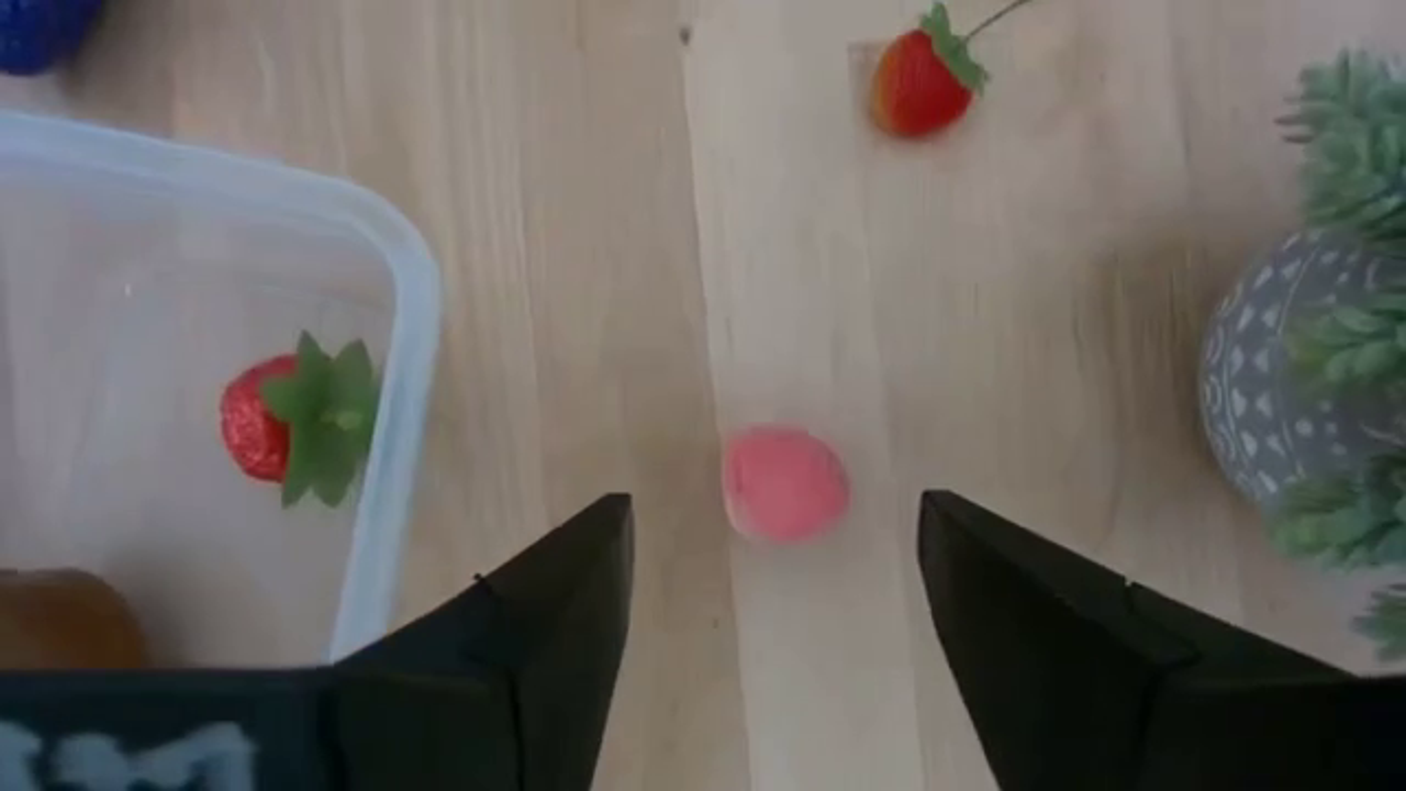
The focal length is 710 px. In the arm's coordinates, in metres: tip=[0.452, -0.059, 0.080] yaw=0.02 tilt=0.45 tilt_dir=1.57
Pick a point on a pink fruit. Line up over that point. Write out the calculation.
Pink fruit: pixel (785, 482)
Where the gripper would land: (748, 498)
Offset right in the image ~ 0.009 m
Offset up in the image ~ 0.004 m
Image right, in the arm's axes = (cos(yaw), sin(yaw)) = (cos(0.02), sin(0.02)) = (1.000, 0.020)
Image up, in the arm's axes = (-sin(yaw), cos(yaw)) = (-0.020, 1.000)
Move = offset right * image right + offset up * image up = 0.009 * (1.000, 0.020) + 0.004 * (-0.020, 1.000) = (0.009, 0.004) m
Goal = tip + move = (0.452, -0.059) + (0.009, 0.004) = (0.461, -0.055) m
Length of the move = sqrt(0.009**2 + 0.004**2) = 0.010 m
Lined up before the move (within 0.02 m)? 0.010 < 0.02, so yes
